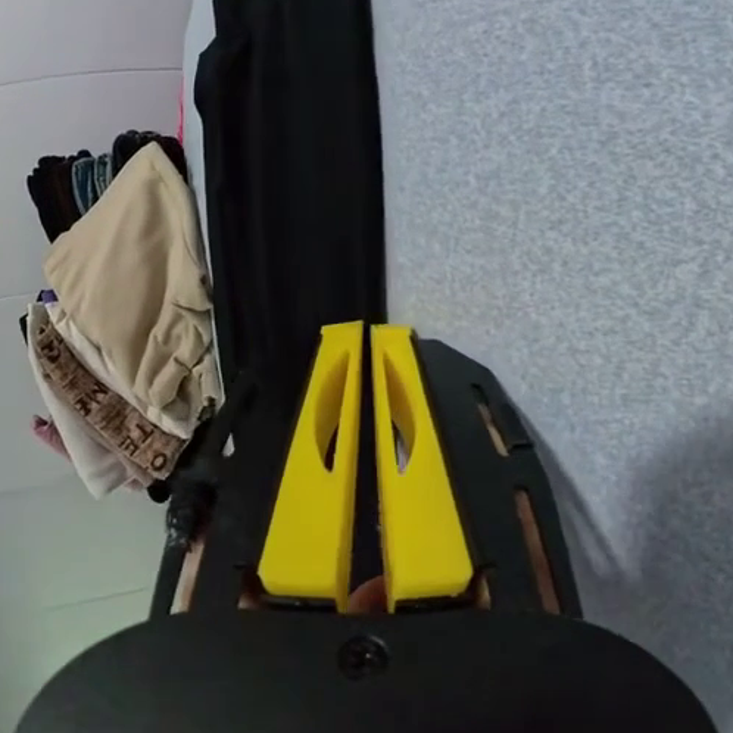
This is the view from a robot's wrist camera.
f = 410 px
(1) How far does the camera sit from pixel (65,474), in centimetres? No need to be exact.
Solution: 152 centimetres
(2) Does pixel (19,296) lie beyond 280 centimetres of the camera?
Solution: Nope
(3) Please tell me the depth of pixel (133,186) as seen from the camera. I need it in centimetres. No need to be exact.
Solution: 87 centimetres
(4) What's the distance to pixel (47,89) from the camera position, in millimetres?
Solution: 1040 millimetres
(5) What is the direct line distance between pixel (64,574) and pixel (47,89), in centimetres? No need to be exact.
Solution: 212 centimetres
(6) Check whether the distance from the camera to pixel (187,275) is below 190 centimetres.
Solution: Yep
